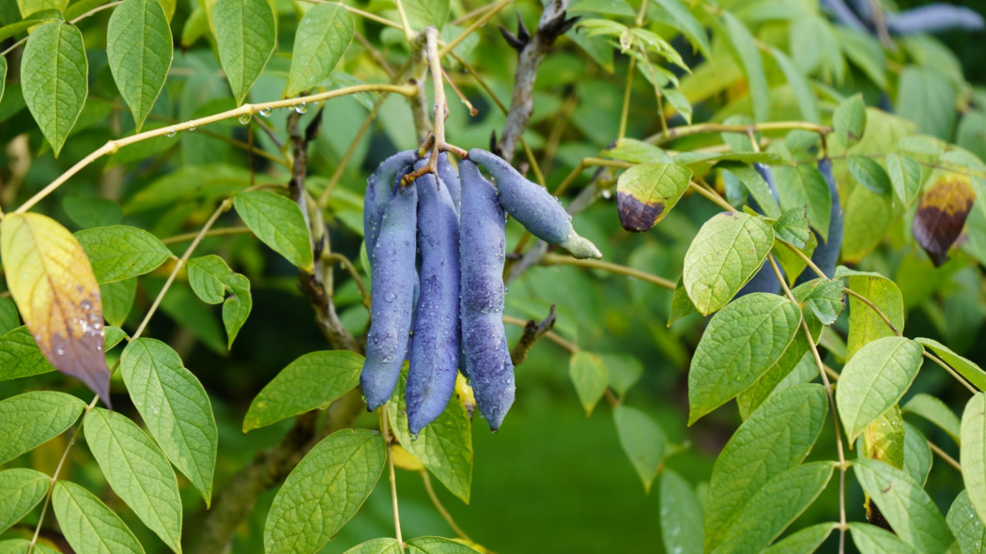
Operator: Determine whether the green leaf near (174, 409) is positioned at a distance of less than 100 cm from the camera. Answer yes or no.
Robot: Yes.
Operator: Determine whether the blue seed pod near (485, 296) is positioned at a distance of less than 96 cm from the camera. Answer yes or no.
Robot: Yes.
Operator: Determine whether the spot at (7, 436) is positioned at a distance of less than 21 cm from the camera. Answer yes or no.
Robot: No.
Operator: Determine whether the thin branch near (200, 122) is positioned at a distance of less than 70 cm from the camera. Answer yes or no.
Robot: Yes.
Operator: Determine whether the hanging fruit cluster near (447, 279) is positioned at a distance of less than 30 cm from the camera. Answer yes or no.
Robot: No.
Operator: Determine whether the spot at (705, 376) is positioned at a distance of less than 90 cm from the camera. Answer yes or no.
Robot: Yes.
